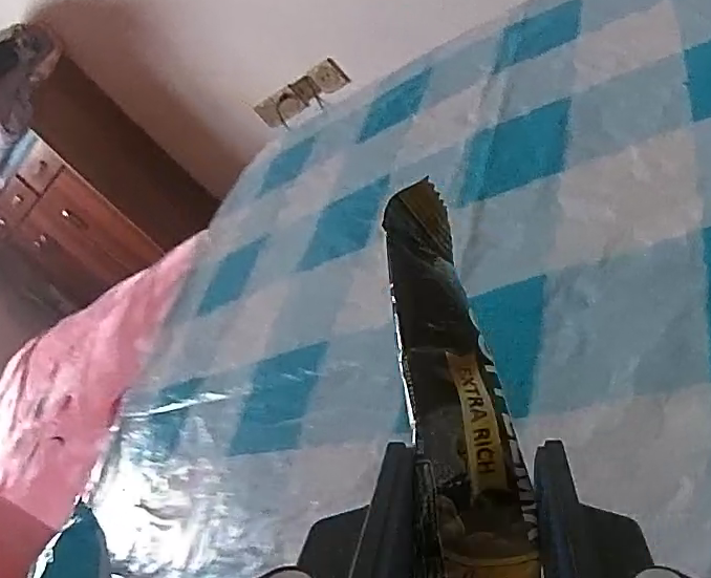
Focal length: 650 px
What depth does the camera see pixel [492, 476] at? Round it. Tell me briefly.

The depth of pixel [492, 476] is 12 centimetres.

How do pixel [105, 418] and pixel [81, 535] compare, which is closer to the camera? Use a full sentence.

Between pixel [105, 418] and pixel [81, 535], the one that comes first in depth is pixel [81, 535].

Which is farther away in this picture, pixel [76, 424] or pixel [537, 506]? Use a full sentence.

Given pixel [76, 424] and pixel [537, 506], the farther one from the lens is pixel [76, 424].

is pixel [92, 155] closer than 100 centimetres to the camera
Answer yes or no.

no

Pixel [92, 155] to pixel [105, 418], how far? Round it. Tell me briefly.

distance from pixel [92, 155] to pixel [105, 418] is roughly 147 centimetres

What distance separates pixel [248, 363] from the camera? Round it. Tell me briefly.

The image puts pixel [248, 363] at a depth of 34 centimetres.

